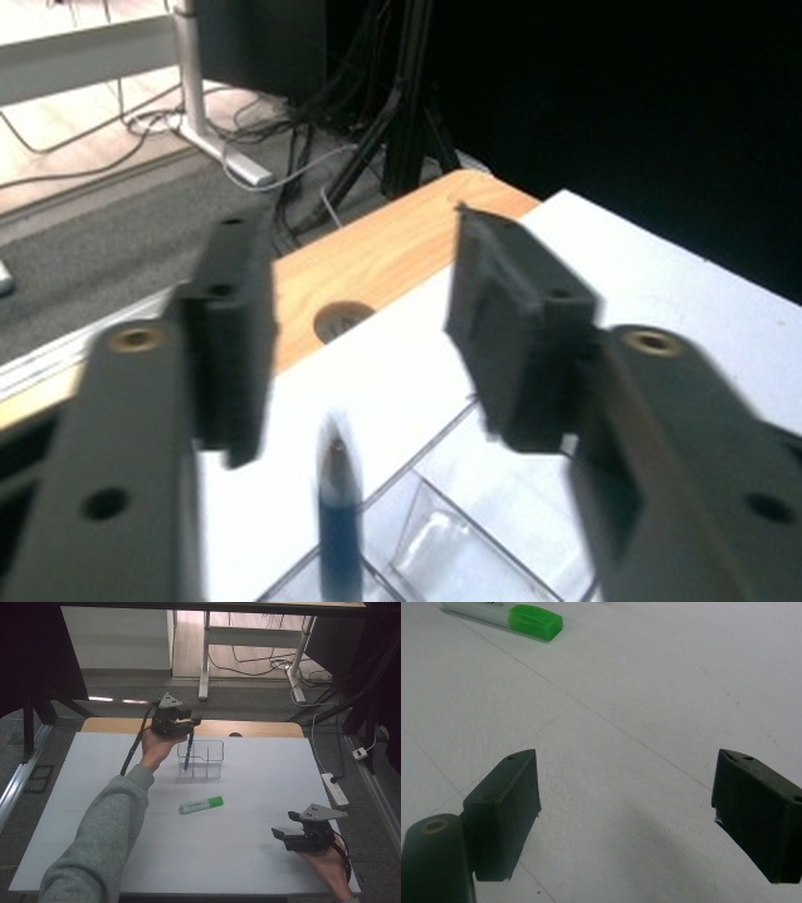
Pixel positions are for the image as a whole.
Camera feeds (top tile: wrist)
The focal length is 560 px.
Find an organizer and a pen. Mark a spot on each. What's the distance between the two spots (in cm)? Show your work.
Organizer: pixel (476, 515), depth: about 27.0 cm
Pen: pixel (340, 529), depth: about 14.2 cm
Gap in the image plane: about 8.2 cm
Depth gap = 27.0 - 14.2 = 12.8 cm
Distance = sqrt(gap in the image plane^2 + depth gap^2) = sqrt(8.2^2 + 12.8^2) = 15.2 cm
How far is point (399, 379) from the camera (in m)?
0.33
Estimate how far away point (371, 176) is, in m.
1.74
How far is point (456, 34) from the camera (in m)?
1.33
